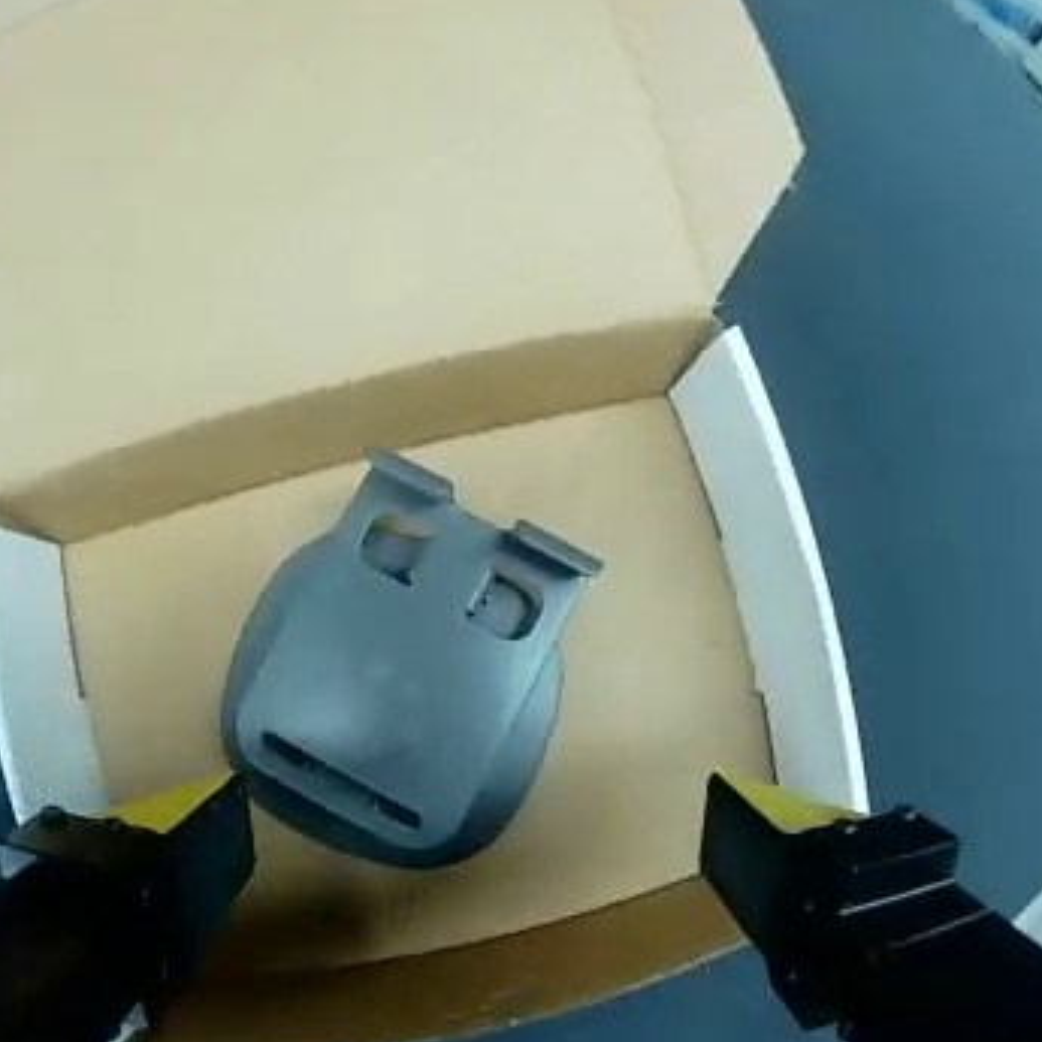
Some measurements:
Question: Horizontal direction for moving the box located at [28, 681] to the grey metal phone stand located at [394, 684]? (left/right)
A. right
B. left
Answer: A

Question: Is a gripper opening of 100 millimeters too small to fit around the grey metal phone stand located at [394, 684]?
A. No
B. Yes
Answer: A

